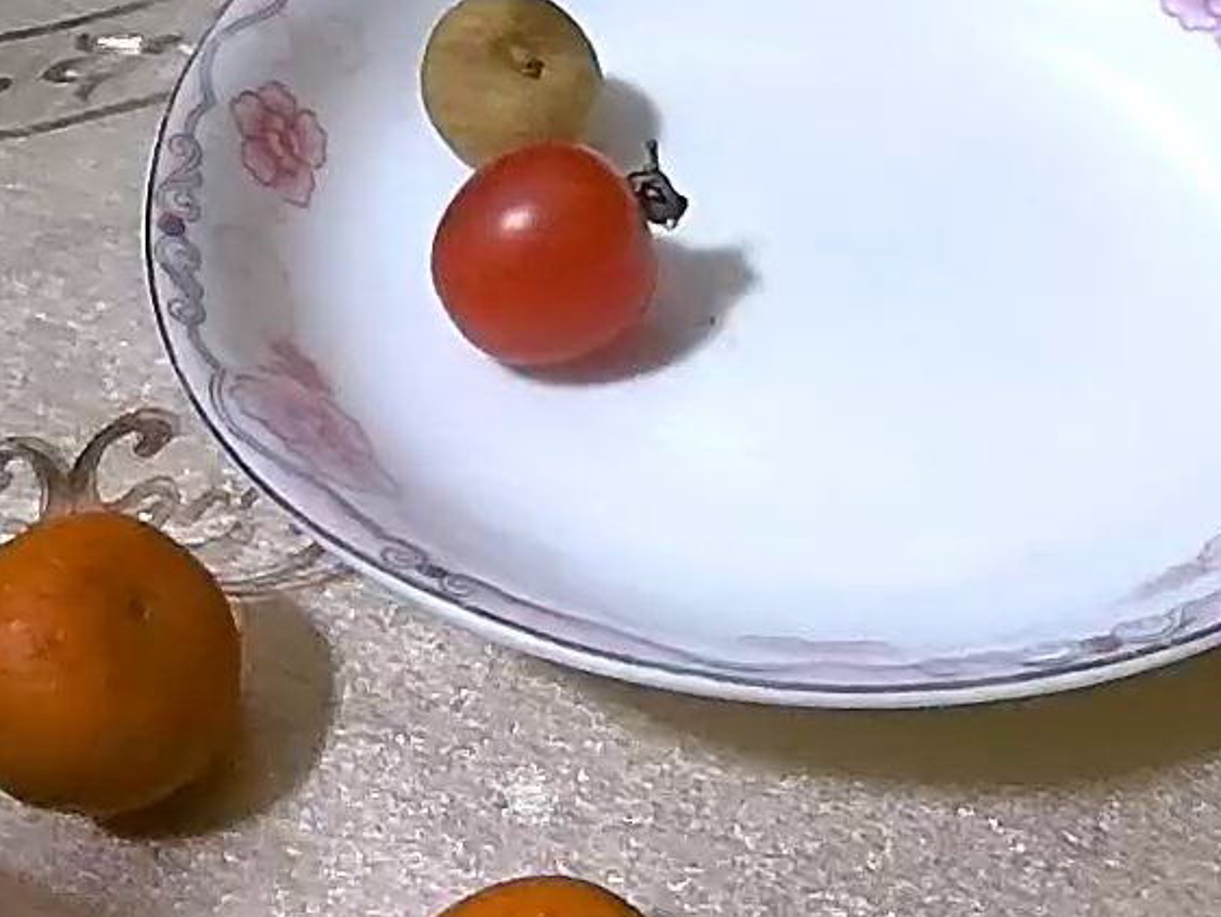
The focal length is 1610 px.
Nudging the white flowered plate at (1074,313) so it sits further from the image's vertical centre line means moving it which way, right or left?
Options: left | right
right
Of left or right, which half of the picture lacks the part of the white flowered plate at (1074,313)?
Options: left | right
left
